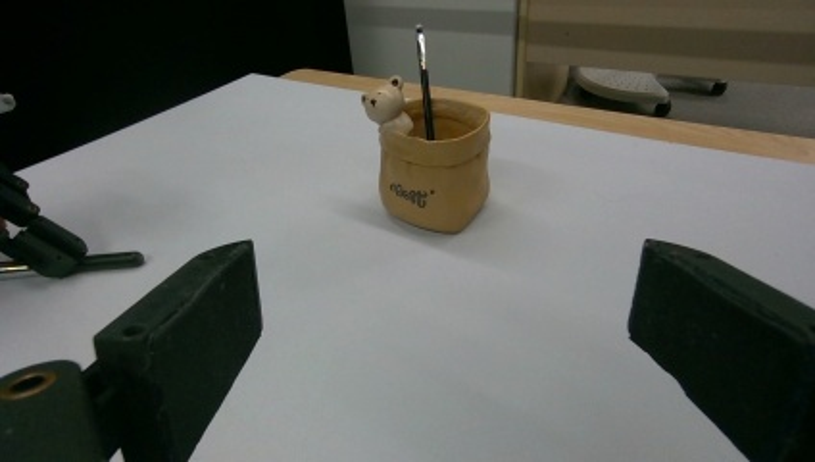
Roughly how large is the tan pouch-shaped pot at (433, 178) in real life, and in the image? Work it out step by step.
True span ≈ 10.1 cm
Edge pixels: (434, 99), (434, 230)
Span in the image = 230 - 99 = 131 px
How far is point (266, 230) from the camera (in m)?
0.34
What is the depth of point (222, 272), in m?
0.08
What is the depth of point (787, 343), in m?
0.06
